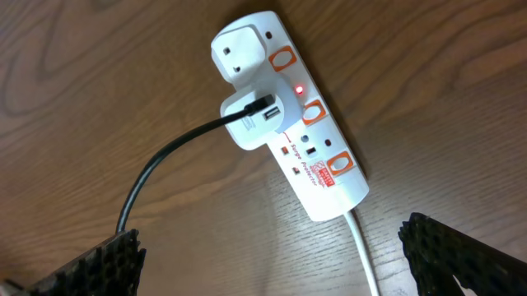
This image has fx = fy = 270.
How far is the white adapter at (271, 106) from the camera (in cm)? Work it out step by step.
Real size: about 20.5 cm
Endpoints: (227, 25), (332, 218)
Size in the image = sqrt((332 - 227)^2 + (218 - 25)^2) = 220 px
Distance = focal length * real size / size in the image = 270 * 20.5 / 220 = 25.2 cm
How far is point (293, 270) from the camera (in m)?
0.326
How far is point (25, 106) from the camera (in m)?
0.379
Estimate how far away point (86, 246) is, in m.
0.432
